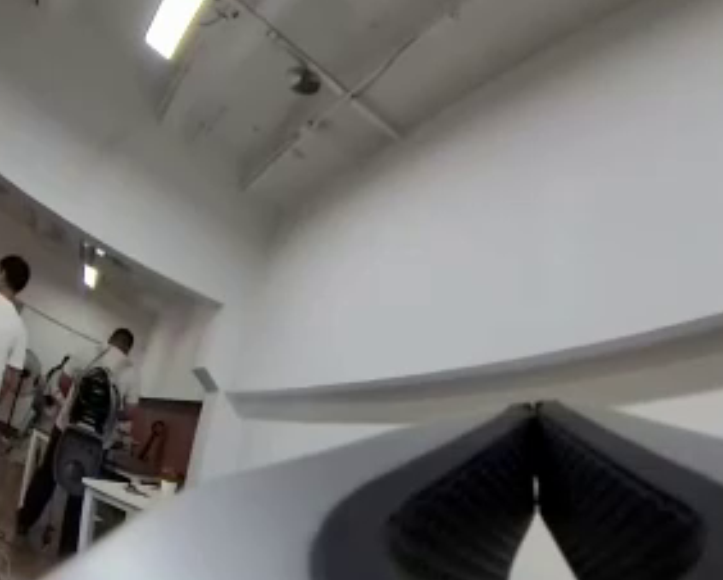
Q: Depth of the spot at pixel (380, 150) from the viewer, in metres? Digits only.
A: 2.55
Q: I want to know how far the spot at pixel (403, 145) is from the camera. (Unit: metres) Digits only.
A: 2.31
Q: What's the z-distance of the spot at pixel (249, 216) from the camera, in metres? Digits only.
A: 3.51
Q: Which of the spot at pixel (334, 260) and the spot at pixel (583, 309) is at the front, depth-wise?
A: spot at pixel (583, 309)
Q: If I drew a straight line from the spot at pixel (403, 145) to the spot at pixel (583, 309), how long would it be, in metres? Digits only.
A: 1.72
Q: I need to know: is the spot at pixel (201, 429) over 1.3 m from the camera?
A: Yes
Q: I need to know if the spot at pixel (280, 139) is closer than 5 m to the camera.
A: Yes
